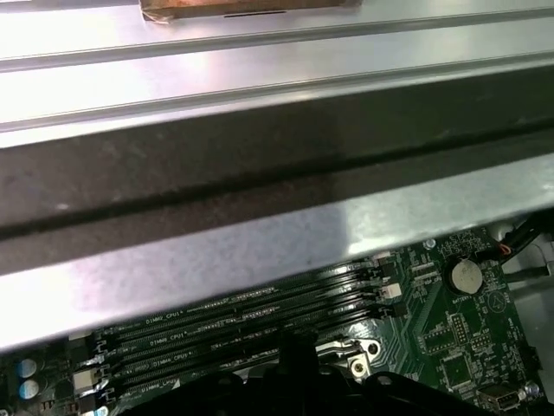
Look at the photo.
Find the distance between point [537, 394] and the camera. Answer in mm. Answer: Somewhere near 196 mm.
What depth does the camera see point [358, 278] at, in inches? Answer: The depth is 7.4 in.
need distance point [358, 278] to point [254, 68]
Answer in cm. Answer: My estimate is 15.3 cm.
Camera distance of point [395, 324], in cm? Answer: Its depth is about 19.1 cm.
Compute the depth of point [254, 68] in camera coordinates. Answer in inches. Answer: Maybe 9.1 in.
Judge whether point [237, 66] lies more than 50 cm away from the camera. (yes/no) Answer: no
